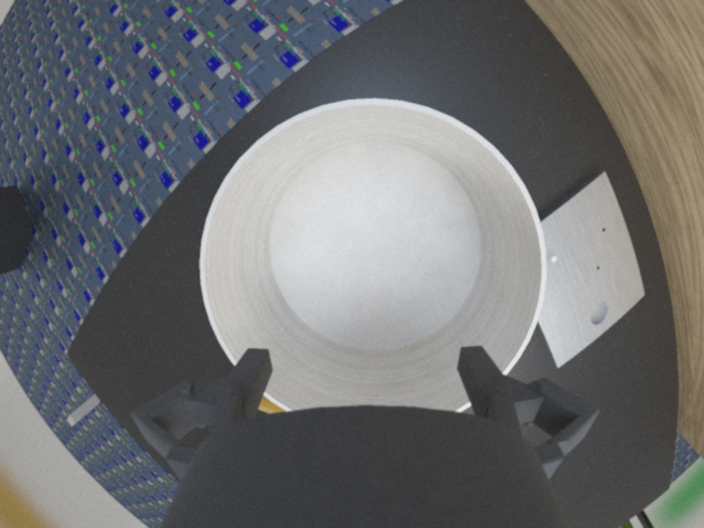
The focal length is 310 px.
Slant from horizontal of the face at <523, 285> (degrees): 89
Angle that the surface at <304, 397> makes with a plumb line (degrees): 1
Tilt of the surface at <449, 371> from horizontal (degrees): 89
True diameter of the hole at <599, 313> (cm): 3.2
